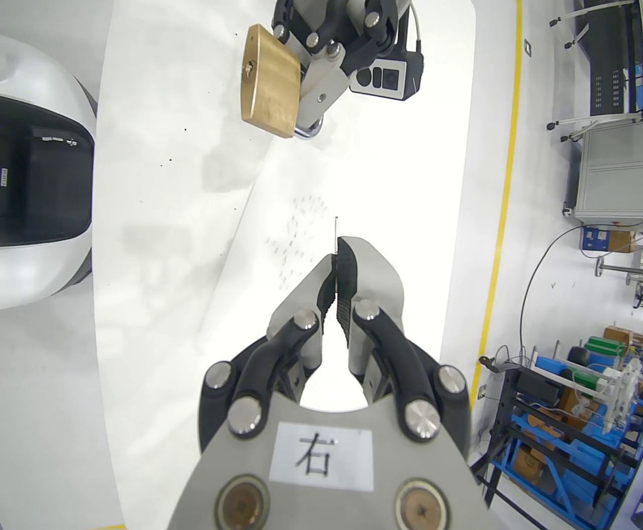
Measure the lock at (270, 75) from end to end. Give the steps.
Real size: about 4.3 cm
Opposite edges: (267, 131), (273, 37)
Size in the image = sqrt((273 - 267)^2 + (131 - 37)^2) = 94 px
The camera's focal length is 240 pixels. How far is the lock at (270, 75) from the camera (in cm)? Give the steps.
Depth = focal length * real size / size in the image = 240 * 4.3 / 94 = 11.0 cm
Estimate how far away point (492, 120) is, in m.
1.697
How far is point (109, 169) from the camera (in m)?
0.251
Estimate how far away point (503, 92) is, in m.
1.729
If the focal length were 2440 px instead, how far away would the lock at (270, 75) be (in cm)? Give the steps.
Depth = focal length * real size / size in the image = 2440 * 4.3 / 94 = 111.6 cm
